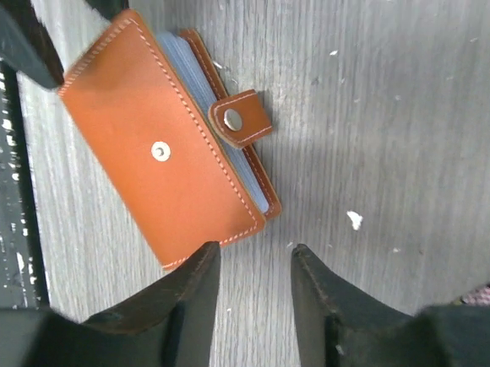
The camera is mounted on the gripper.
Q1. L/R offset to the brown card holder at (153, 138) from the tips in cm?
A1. 4.4 cm to the left.

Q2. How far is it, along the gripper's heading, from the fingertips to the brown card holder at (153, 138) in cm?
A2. 4.4 cm.

